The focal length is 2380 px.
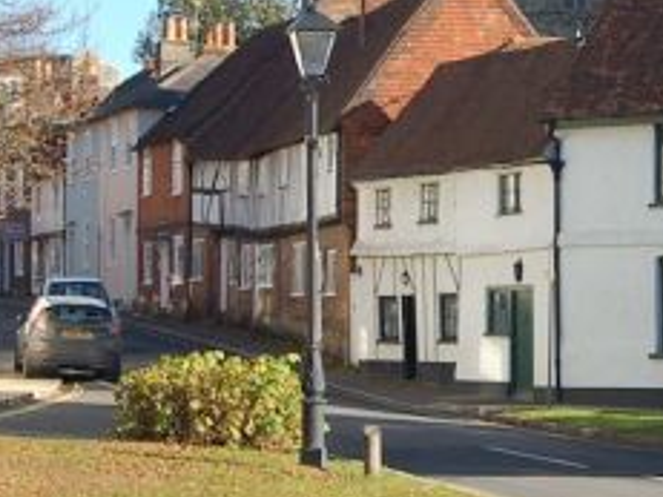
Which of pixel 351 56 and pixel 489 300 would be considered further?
pixel 351 56

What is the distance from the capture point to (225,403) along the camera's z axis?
27578 mm

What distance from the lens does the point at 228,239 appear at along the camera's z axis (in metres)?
71.9

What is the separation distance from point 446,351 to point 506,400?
5.35 meters

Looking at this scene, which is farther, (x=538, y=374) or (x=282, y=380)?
(x=538, y=374)

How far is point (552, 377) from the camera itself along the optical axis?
151 feet

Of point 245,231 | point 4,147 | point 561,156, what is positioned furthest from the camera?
point 245,231

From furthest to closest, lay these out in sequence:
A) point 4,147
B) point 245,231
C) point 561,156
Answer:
point 245,231 > point 561,156 > point 4,147

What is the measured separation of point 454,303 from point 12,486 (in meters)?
29.3

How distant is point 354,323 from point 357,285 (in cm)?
90

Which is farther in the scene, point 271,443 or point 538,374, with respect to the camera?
point 538,374

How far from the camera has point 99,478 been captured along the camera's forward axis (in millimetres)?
24002

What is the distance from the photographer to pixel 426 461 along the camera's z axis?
104 ft

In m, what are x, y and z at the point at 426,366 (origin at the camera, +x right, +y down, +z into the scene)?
(2.10, 2.60, 52.82)

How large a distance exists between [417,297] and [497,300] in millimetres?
4127

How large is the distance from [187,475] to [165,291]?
180 ft

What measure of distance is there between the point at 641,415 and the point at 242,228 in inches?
1213

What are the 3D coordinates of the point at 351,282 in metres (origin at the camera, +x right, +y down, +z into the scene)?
(0.48, 0.82, 56.76)

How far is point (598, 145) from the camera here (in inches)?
1781

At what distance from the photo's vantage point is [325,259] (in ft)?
196

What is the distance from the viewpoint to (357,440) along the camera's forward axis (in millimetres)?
34325

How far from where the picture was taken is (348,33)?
66.7 metres

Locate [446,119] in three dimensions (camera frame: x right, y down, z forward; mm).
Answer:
(2630, -2963, 54574)
